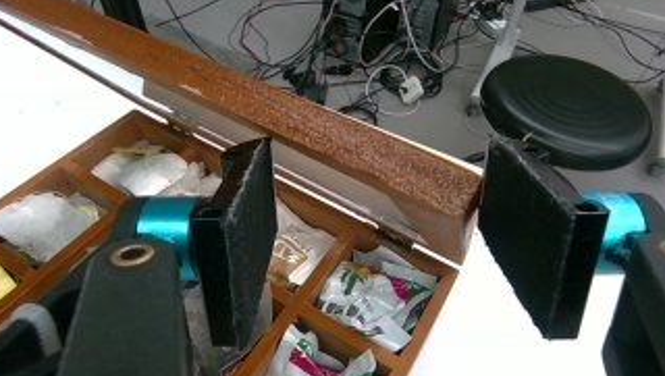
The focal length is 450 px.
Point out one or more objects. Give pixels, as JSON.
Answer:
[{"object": "lid", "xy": [215, 94]}]

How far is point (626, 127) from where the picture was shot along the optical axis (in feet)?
2.531

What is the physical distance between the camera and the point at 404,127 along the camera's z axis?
4.741ft

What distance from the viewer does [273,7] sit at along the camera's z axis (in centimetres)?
195.0

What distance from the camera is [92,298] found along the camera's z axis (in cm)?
6.2

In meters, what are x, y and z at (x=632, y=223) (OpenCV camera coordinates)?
(0.056, 0.007, 0.082)

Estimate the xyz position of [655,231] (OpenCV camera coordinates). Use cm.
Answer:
(5.9, 0.8, 8.1)

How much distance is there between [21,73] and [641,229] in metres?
0.530

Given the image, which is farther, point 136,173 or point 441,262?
point 136,173

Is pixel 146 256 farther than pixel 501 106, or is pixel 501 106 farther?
pixel 501 106

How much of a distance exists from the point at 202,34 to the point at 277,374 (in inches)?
70.17

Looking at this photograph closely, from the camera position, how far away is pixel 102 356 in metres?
0.053

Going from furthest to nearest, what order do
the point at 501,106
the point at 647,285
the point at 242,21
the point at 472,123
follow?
the point at 242,21, the point at 472,123, the point at 501,106, the point at 647,285

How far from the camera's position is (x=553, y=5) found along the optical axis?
1967 millimetres

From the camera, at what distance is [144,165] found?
0.976 feet

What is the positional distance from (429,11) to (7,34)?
1.365 meters

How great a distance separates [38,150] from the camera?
379mm

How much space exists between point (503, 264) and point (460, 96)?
155.0cm
